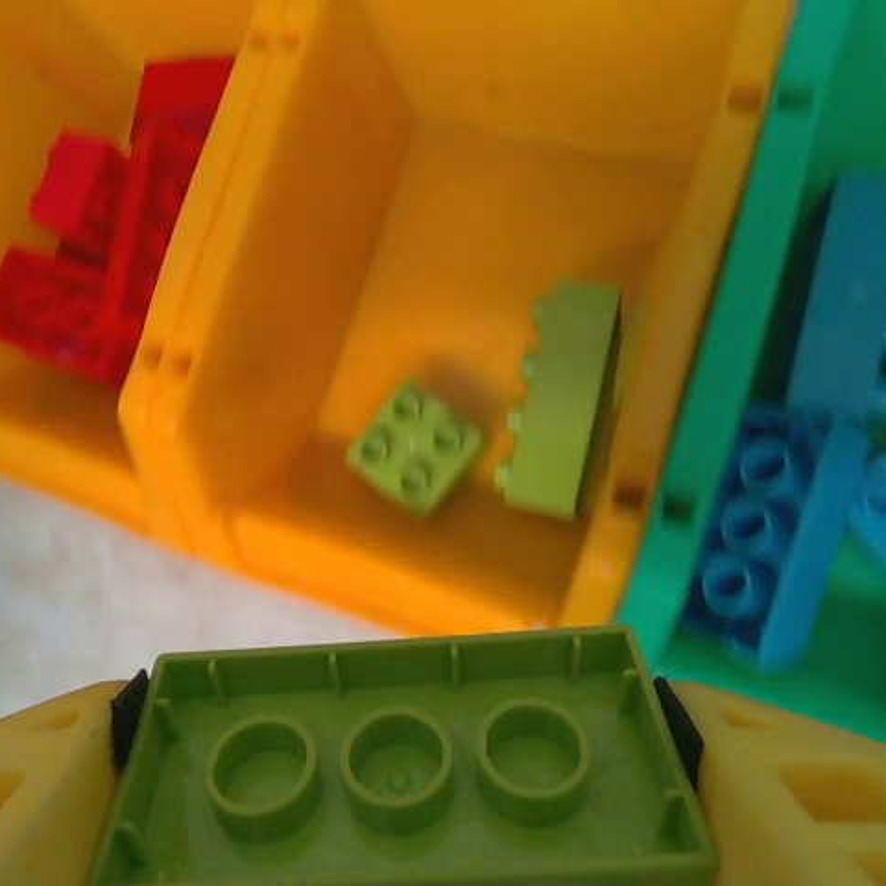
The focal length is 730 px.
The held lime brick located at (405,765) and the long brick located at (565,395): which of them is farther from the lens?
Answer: the long brick
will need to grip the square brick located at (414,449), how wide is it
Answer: approximately 3.2 centimeters
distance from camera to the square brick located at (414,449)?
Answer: approximately 22.1 centimeters
